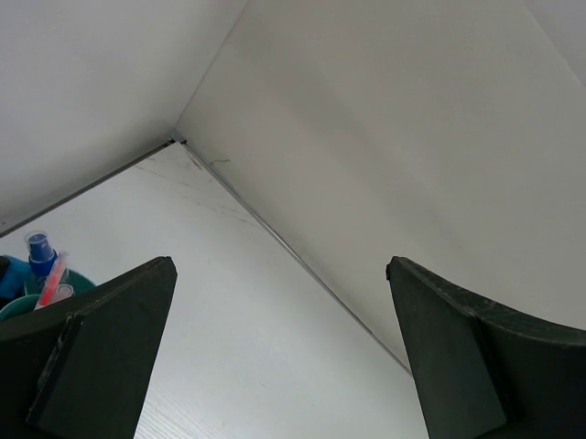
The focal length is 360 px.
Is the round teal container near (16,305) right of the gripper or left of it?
Left

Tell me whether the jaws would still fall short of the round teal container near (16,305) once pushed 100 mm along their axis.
No

